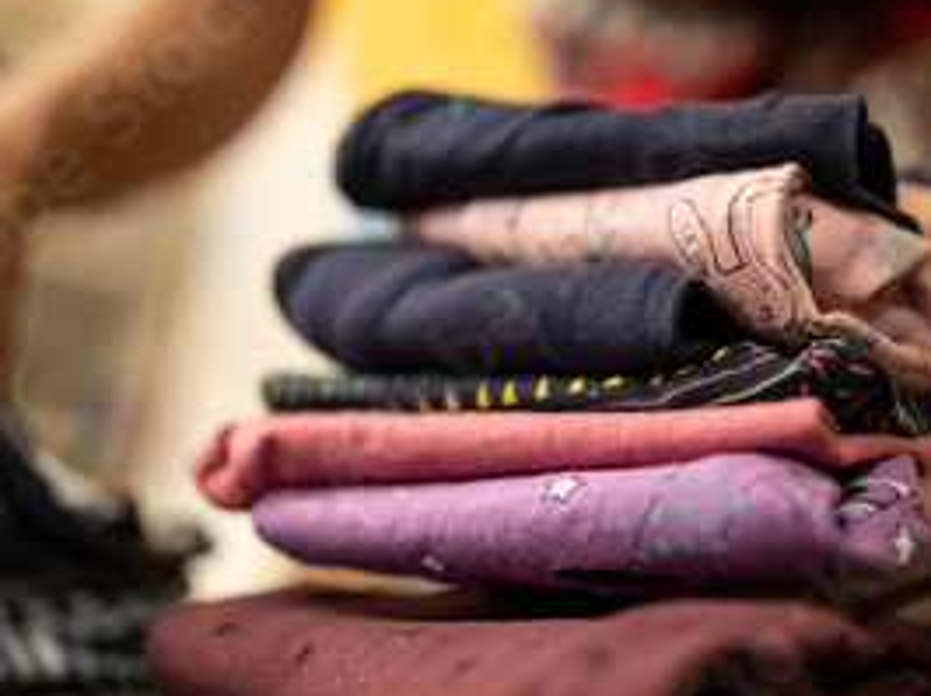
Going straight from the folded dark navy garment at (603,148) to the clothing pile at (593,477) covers nine centimetres.
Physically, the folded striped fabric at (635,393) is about sixteen centimetres in length.
